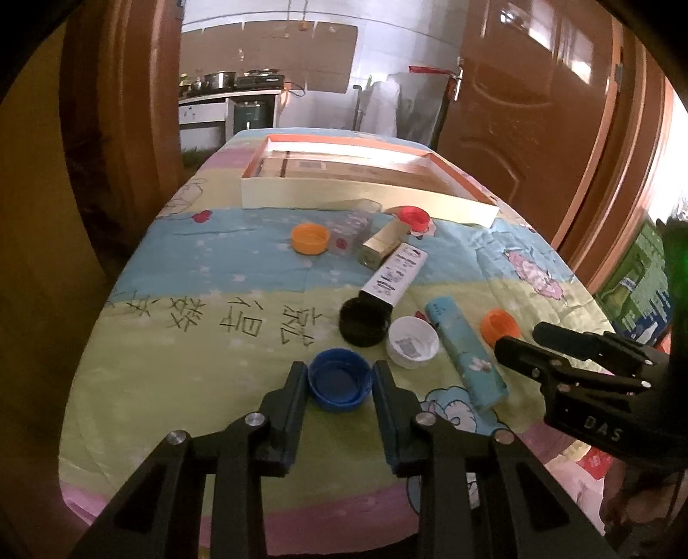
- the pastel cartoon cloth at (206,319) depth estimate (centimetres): 14
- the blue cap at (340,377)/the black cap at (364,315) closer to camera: blue cap
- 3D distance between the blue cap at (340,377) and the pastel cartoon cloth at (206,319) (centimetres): 9
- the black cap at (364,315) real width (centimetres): 3
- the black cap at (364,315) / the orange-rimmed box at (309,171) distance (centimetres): 24
